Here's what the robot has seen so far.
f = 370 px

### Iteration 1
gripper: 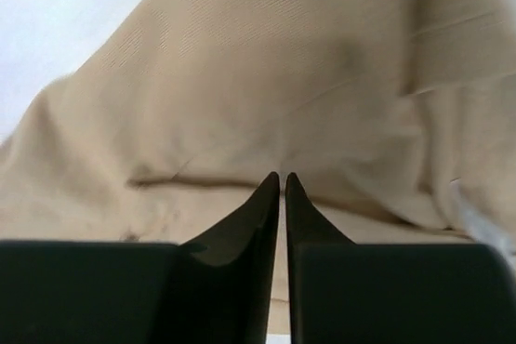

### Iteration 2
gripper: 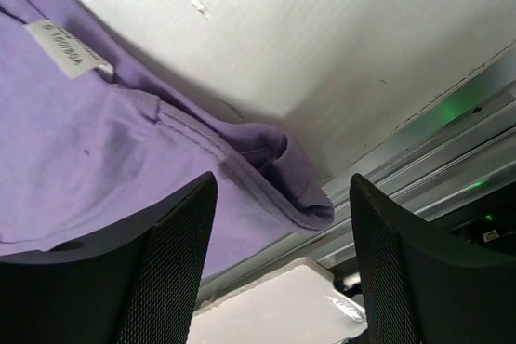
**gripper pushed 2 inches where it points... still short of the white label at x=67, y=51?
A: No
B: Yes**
A

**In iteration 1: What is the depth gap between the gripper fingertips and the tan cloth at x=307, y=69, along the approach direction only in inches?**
0.7 inches

